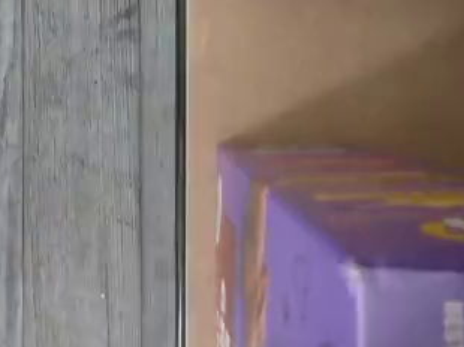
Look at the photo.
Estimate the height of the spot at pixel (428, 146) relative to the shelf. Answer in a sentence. It's 0.000 metres up.
